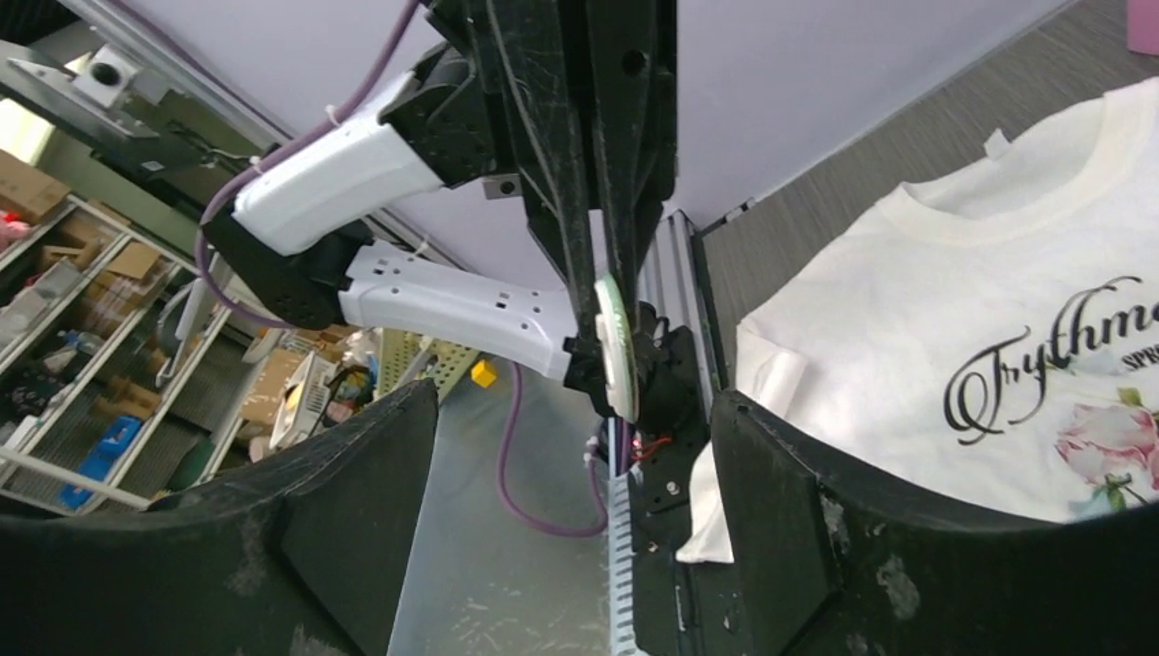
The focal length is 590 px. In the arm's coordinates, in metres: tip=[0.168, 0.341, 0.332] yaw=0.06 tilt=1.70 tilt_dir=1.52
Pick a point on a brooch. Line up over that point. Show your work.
Brooch: pixel (618, 347)
Going straight down, the gripper lands: below the picture
Error right in the picture ≈ 0.013 m
Error up in the picture ≈ 0.012 m
Picture right, in the arm's axes = (cos(yaw), sin(yaw)) = (cos(0.06), sin(0.06)) = (0.998, 0.060)
Picture up, in the arm's axes = (-sin(yaw), cos(yaw)) = (-0.060, 0.998)
Move = error right * picture right + error up * picture up = 0.013 * (0.998, 0.060) + 0.012 * (-0.060, 0.998) = (0.012, 0.013) m
New position = tip + move = (0.168, 0.341) + (0.012, 0.013) = (0.180, 0.354) m
Length of the move = sqrt(0.012^2 + 0.013^2) = 0.018 m
Lined up before the move (within 0.02 m)? 0.018 < 0.02, so yes
